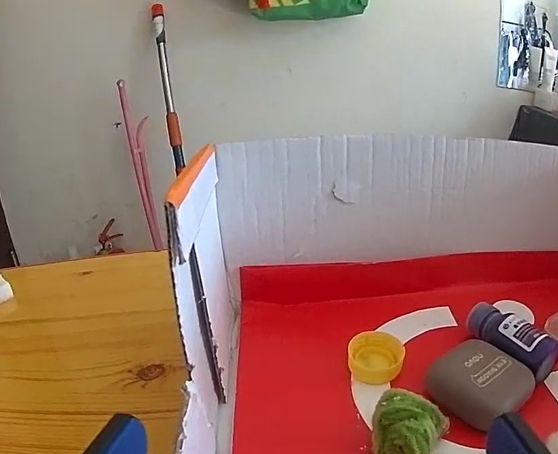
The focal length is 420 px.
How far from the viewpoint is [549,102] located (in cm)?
113.3

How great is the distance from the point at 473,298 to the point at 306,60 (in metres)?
1.068

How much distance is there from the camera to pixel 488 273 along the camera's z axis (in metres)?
0.266

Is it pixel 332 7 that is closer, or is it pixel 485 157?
pixel 485 157

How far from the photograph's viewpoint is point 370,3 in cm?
110.4

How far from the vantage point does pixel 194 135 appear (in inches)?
49.58

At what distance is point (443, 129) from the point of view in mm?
1264

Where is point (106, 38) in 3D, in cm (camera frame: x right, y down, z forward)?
(-53.2, -59.7, 112.4)

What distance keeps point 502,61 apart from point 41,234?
1704mm

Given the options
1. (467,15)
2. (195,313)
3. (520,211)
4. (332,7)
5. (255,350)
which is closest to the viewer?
(195,313)

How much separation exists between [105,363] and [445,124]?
4.195 feet

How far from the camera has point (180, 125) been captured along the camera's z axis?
48.95 inches

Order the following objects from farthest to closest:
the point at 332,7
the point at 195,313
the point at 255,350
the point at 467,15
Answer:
1. the point at 467,15
2. the point at 332,7
3. the point at 255,350
4. the point at 195,313

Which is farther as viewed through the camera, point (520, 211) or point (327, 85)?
point (327, 85)

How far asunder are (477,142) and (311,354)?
0.550 ft

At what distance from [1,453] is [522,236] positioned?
0.357 meters

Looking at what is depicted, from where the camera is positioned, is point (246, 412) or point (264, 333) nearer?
point (246, 412)

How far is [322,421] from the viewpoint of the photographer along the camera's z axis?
179 mm

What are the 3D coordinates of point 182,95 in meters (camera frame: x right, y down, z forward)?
(-0.294, -0.405, 1.205)

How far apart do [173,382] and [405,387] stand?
12.8 cm

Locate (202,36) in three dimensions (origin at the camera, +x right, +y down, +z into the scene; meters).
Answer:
(-0.231, -0.569, 1.137)

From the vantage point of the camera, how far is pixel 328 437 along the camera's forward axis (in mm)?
170

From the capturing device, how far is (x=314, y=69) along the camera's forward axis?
1.189m
